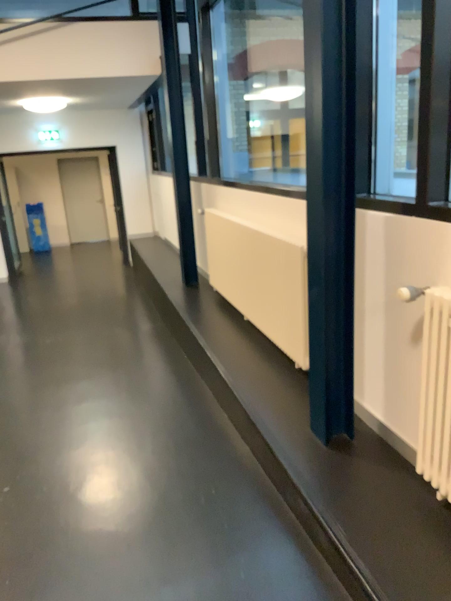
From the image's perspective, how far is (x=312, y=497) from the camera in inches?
80.6

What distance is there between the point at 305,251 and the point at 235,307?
2126 millimetres

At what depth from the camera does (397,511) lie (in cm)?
191

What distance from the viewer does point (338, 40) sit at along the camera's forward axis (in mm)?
1954

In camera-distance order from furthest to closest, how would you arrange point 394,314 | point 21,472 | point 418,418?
1. point 21,472
2. point 394,314
3. point 418,418

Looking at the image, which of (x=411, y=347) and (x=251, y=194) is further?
(x=251, y=194)

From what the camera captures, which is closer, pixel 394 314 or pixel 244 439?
pixel 394 314

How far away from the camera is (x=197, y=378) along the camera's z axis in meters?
3.96

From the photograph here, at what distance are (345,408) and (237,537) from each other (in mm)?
782

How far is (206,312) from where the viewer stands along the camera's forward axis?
440 centimetres

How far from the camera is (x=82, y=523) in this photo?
7.50 ft

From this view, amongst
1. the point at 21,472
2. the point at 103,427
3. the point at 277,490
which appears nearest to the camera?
the point at 277,490

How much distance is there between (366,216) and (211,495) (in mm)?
1493

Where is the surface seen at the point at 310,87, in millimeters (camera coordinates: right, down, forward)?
(338, -819, 1999)

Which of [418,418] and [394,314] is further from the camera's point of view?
[394,314]

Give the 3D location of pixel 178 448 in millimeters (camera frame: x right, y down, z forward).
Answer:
(-262, 882, 2883)

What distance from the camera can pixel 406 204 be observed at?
2.07m

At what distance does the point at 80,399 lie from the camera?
3.72 meters

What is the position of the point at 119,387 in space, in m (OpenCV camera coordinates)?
(-0.81, 0.72, 3.90)

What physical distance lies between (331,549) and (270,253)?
1.81 m

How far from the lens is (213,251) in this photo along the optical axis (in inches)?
184

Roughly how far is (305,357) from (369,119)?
4.03ft

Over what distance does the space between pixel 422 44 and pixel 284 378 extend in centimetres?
194
